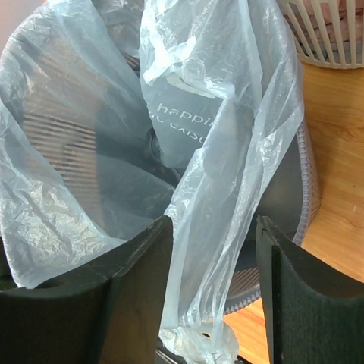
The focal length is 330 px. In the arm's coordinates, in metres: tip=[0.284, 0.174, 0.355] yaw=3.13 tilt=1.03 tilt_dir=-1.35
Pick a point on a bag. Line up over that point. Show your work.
Bag: at (212, 137)
Going straight down, the gripper lands at: (237, 222)
Error right in the image ≈ -0.011 m
Error up in the image ≈ 0.046 m
Image right, in the arm's axes = (cos(yaw), sin(yaw)) = (cos(3.13), sin(3.13)) = (-1.000, 0.012)
Image up, in the arm's axes = (-sin(yaw), cos(yaw)) = (-0.012, -1.000)
Move = error right × image right + error up × image up = -0.011 × (-1.000, 0.012) + 0.046 × (-0.012, -1.000) = (0.010, -0.046) m
Goal = tip + move = (0.284, 0.174) + (0.010, -0.046) = (0.294, 0.128) m
Length of the move = √(0.010² + (-0.046)²) = 0.047 m
Lined up already (within 0.02 m)? 0.047 ≥ 0.02, so no
